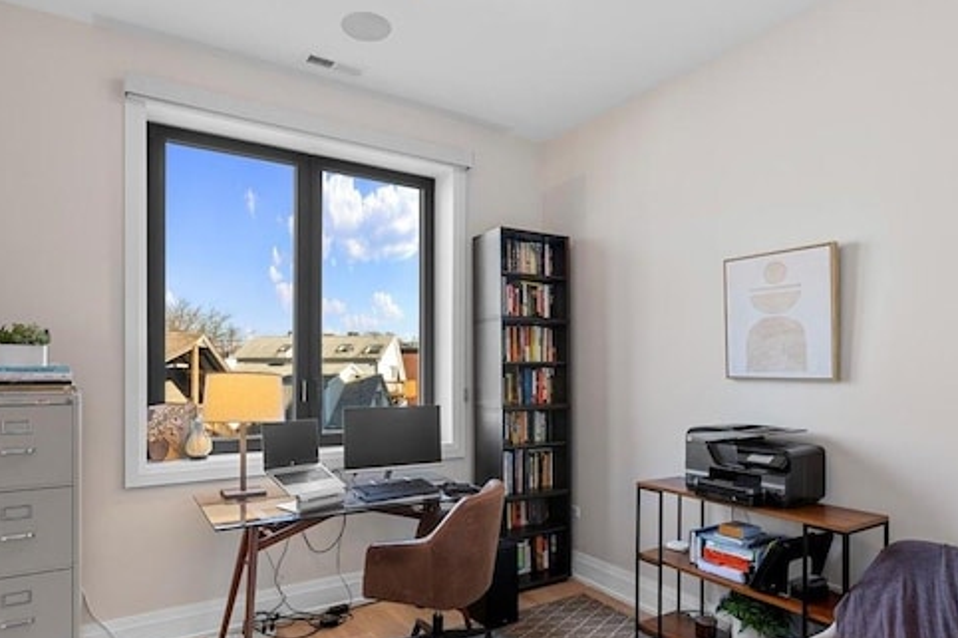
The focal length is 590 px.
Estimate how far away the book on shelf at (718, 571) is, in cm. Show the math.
Opposite edges: (694, 563), (748, 574)
Real span ≈ 23.6 cm
Span in the image = √((748 - 694)² + (574 - 563)²) = 55 px
Depth = focal length · real span / span in the image = 590 · 23.6 / 55 = 253.2 cm
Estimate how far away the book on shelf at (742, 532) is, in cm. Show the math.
Opposite edges: (719, 525), (760, 535)
Real span ≈ 18.4 cm
Span in the image = √((760 - 719)² + (535 - 525)²) = 42 px
Depth = focal length · real span / span in the image = 590 · 18.4 / 42 = 258.5 cm
